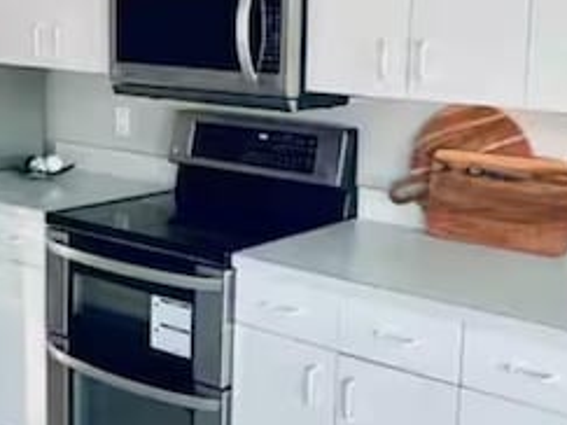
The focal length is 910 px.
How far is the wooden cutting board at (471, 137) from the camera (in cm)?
268.8
